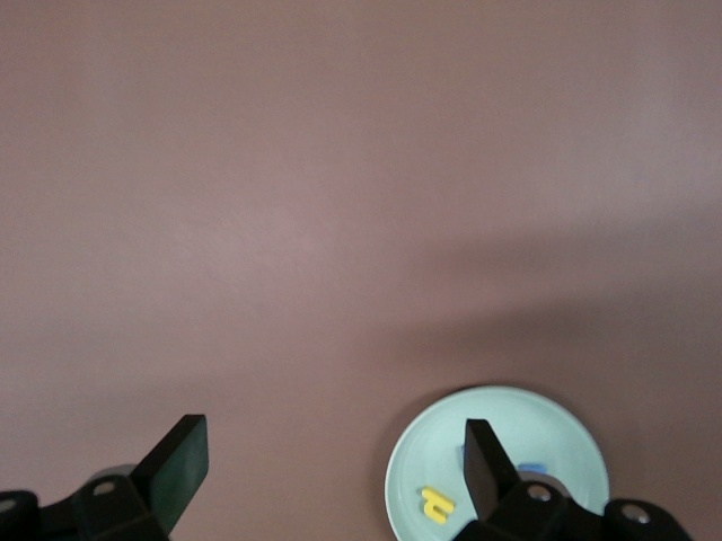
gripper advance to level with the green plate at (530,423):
23.6 centimeters
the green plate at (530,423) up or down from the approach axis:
down
